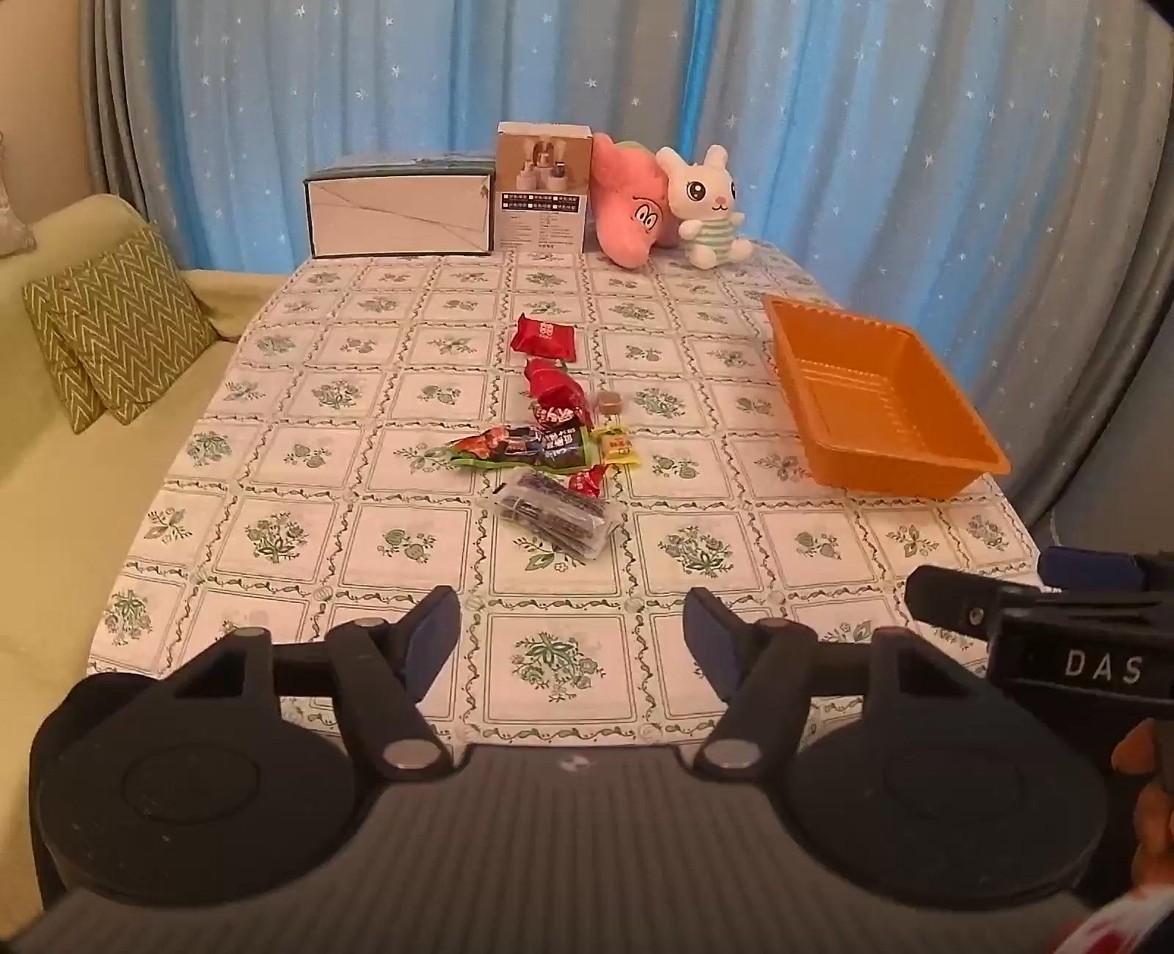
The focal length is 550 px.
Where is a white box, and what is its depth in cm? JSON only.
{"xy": [544, 160], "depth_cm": 67.2}
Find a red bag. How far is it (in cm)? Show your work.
Location: (544, 339)
Edges: (516, 331), (575, 348)
Size in pixels = √((575 - 516)² + (348 - 331)²) = 61 px
Actual size ≈ 6.3 cm
Distance from the camera = focal length × actual size / size in pixels = 550 × 6.3 / 61 = 56.8 cm
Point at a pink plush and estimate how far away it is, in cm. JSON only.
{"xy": [629, 187], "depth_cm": 72.4}
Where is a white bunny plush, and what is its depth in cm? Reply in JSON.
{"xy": [698, 190], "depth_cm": 69.5}
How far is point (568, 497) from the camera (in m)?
0.378
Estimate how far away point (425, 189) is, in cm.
66.5
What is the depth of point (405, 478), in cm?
40.7
